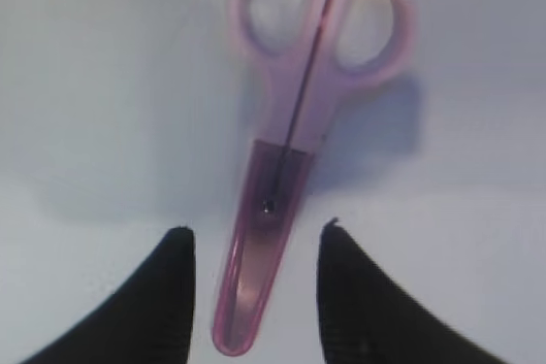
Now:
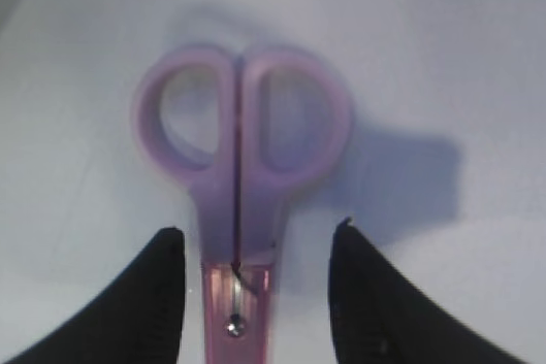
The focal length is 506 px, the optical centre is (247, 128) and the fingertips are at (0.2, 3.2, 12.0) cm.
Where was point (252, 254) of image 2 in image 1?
[303, 139]
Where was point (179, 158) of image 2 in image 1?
[258, 43]
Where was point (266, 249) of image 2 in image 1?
[317, 138]
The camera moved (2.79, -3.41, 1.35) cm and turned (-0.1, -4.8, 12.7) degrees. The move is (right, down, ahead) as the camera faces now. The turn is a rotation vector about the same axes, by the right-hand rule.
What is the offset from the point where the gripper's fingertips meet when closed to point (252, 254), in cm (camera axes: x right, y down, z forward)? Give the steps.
Same point in image 1: (303, 139)
Lens distortion: small
Without the rotation = (303, 139) rotated by (0.1, 4.8, -12.7) degrees = (347, 121)
Shift in y = 121 − 254 = -133 px
Pixels from centre = 121 − 128 = -7 px
Depth = (focal length × move down − pixels from centre × move ahead) ÷ shift = (506 × (-3.41) − (-7) × 1.35) ÷ (-133) = (-1725.46 − (-9.45)) ÷ (-133) = -1716.01 ÷ (-133) = 12.9 cm
Right of the camera = (x − centre x) × depth ÷ focal length = (252 − 247) × 12.9 ÷ 506 = 0.1 cm
Down from the camera = (y − centre y) × depth ÷ focal length = (254 − 128) × 12.9 ÷ 506 = 3.2 cm
Offset = (right, down, depth) − fingertips = (0.1, 3.2, 12.9) − (0.2, 3.2, 12.0) = (-0.1, 0.0, 0.9) cm
Between the fingers? maybe
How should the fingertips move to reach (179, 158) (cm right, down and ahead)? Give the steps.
Same point in image 1: (258, 43)
Lens distortion: small
Without the rotation = (258, 43) rotated by (0.1, 4.8, -12.7) degrees = (281, 37)
Shift in y = 37 − 158 = -121 px
Pixels from centre = 37 − 128 = -91 px
Depth = (focal length × move down − pixels from centre × move ahead) ÷ shift = (506 × (-3.41) − (-91) × 1.35) ÷ (-121) = (-1725.46 − (-122.85)) ÷ (-121) = -1602.61 ÷ (-121) = 13.2 cm
Right of the camera = (x − centre x) × depth ÷ focal length = (179 − 247) × 13.2 ÷ 506 = -1.8 cm
Down from the camera = (y − centre y) × depth ÷ focal length = (158 − 128) × 13.2 ÷ 506 = 0.8 cm
Offset = (right, down, depth) − fingertips = (-1.8, 0.8, 13.2) − (0.2, 3.2, 12.0) = (-2.0, -2.4, 1.2) cm
Between the fingers? no
